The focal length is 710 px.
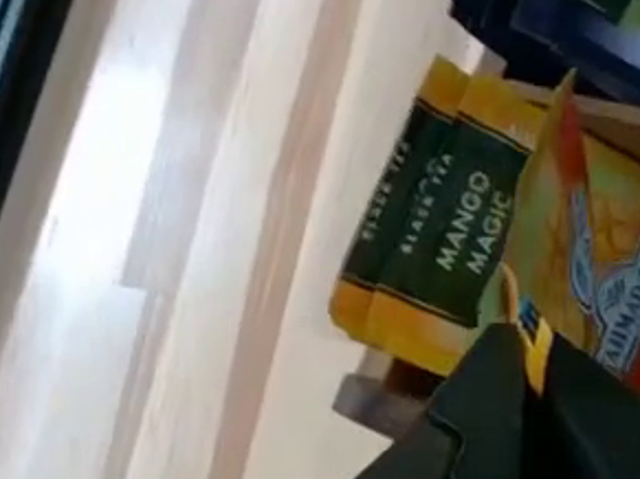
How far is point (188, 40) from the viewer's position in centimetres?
29.0

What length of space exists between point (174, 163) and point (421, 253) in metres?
0.157

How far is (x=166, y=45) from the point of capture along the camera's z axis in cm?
29.5

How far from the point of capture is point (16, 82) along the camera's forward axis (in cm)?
31.6

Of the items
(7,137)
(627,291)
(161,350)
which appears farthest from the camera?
(7,137)

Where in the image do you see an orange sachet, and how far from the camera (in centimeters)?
(608,269), 13.9 centimeters

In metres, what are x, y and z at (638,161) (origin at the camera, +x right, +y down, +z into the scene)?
(0.069, -0.017, 0.145)

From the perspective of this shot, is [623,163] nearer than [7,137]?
Yes

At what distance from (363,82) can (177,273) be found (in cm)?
9.2

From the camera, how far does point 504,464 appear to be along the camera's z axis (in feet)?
0.205

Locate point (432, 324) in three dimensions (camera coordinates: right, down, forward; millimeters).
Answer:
(22, 17, 138)

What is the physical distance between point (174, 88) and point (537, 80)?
167mm

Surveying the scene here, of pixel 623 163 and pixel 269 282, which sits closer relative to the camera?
pixel 623 163

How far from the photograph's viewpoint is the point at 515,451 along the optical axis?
0.065 m

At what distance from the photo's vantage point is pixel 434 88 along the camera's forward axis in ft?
0.476

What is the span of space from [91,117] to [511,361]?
250 millimetres

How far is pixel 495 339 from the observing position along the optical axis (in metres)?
0.096

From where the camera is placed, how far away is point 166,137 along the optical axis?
0.282 metres
